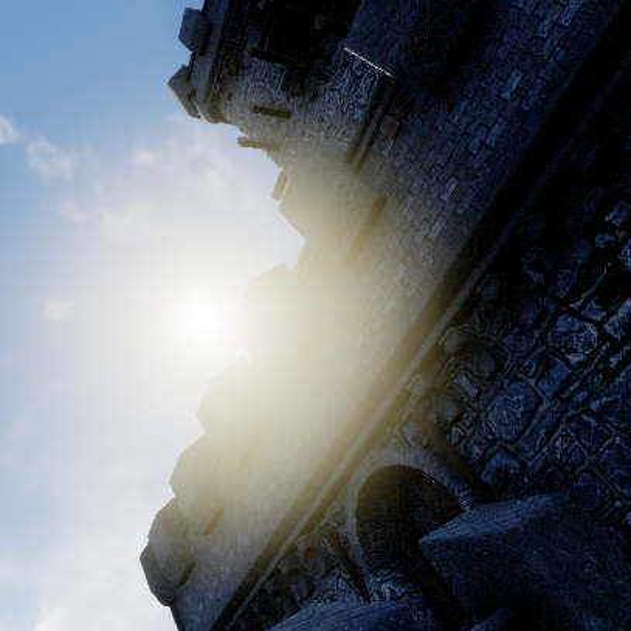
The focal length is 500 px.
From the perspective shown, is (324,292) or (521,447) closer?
(521,447)

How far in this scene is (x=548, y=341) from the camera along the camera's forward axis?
6.88 metres

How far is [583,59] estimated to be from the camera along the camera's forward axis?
5.65 metres

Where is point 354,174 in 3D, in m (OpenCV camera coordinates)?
(0.62, -2.37, 8.22)

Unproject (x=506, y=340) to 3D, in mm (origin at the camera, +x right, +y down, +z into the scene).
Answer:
(2660, 327, 7307)

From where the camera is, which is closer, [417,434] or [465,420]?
[465,420]

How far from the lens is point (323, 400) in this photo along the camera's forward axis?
9.61 m

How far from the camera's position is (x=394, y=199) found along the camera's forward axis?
25.8 feet

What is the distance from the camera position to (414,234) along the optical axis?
25.1 feet

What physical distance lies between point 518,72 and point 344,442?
652 centimetres

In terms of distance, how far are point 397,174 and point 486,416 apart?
3876mm

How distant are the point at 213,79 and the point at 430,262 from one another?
16.4 metres

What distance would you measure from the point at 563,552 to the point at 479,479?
2190 mm

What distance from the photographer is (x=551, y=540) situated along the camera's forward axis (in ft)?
18.5

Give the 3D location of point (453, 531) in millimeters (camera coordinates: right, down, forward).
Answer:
(1616, 2552, 6266)

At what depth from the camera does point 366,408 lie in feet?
29.0

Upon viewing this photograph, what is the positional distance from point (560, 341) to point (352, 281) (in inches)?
131

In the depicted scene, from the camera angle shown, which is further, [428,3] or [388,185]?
[388,185]

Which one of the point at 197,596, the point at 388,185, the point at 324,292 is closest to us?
the point at 388,185

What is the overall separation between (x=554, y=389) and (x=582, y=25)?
441 centimetres

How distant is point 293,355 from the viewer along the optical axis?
9.68 meters

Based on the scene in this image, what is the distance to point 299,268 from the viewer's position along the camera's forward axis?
9.81 meters

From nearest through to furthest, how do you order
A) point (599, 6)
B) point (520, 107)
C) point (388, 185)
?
point (599, 6) → point (520, 107) → point (388, 185)
